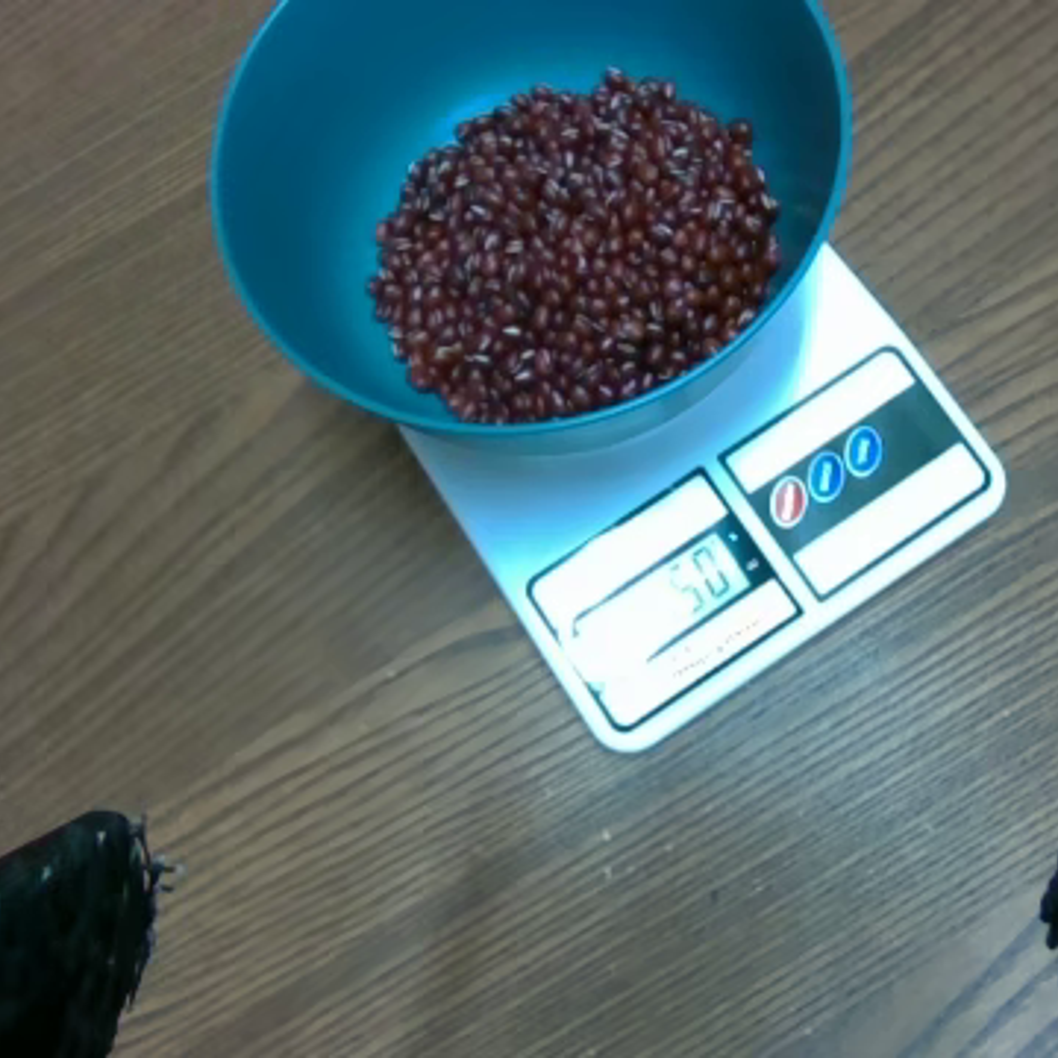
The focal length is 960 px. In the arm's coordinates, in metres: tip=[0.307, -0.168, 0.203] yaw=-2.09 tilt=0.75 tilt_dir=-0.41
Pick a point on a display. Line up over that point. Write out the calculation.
Display: at (683, 589)
Spot straight below the gripper: (678, 836)
Error right in the picture: about 0.003 m
Error up in the picture: about 0.074 m
Picture right, in the arm's axes = (cos(yaw), sin(yaw)) = (cos(-2.09), sin(-2.09)) = (-0.496, -0.868)
Picture up, in the arm's axes = (-sin(yaw), cos(yaw)) = (0.868, -0.496)
Move = error right * picture right + error up * picture up = 0.003 * (-0.496, -0.868) + 0.074 * (0.868, -0.496) = (0.063, -0.039) m
Goal = tip + move = (0.307, -0.168) + (0.063, -0.039) = (0.370, -0.207) m
Length of the move = sqrt(0.063^2 + (-0.039)^2) = 0.074 m
Lined up before moving (within 0.02 m)? 0.074 >= 0.02, so no
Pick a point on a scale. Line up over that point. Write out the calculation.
Scale: at (524, 483)
Spot straight below the gripper: (678, 836)
Error right in the picture: about -0.047 m
Error up in the picture: about 0.108 m
Picture right, in the arm's axes = (cos(yaw), sin(yaw)) = (cos(-2.09), sin(-2.09)) = (-0.496, -0.868)
Picture up, in the arm's axes = (-sin(yaw), cos(yaw)) = (0.868, -0.496)
Move = error right * picture right + error up * picture up = -0.047 * (-0.496, -0.868) + 0.108 * (0.868, -0.496) = (0.117, -0.013) m
Goal = tip + move = (0.307, -0.168) + (0.117, -0.013) = (0.424, -0.181) m
Length of the move = sqrt(0.117^2 + (-0.013)^2) = 0.118 m
Lined up before moving (within 0.02 m)? 0.118 >= 0.02, so no
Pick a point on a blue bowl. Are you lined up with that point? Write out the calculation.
Blue bowl: at (307, 177)
Spot straight below the gripper: (678, 836)
Error right in the picture: about -0.107 m
Error up in the picture: about 0.189 m
Picture right, in the arm's axes = (cos(yaw), sin(yaw)) = (cos(-2.09), sin(-2.09)) = (-0.496, -0.868)
Picture up, in the arm's axes = (-sin(yaw), cos(yaw)) = (0.868, -0.496)
Move = error right * picture right + error up * picture up = -0.107 * (-0.496, -0.868) + 0.189 * (0.868, -0.496) = (0.217, -0.001) m
Goal = tip + move = (0.307, -0.168) + (0.217, -0.001) = (0.524, -0.169) m
Length of the move = sqrt(0.217^2 + (-0.001)^2) = 0.217 m
Lined up (within 0.02 m)? 0.217 >= 0.02, so no
